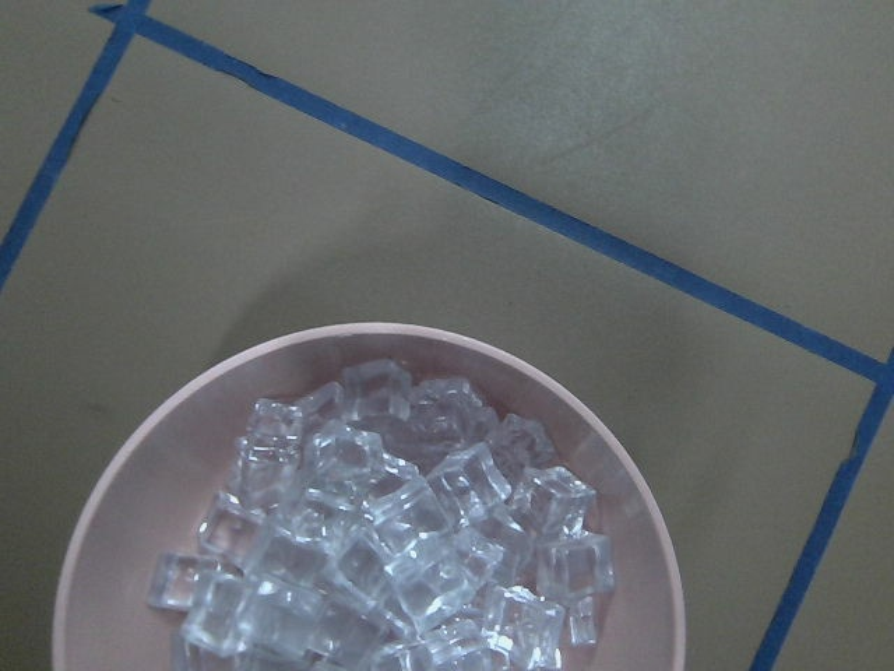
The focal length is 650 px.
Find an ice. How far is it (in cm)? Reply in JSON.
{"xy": [172, 587], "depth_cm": 24.9}
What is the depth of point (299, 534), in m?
0.243
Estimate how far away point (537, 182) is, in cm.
31.1
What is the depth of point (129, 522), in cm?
22.4
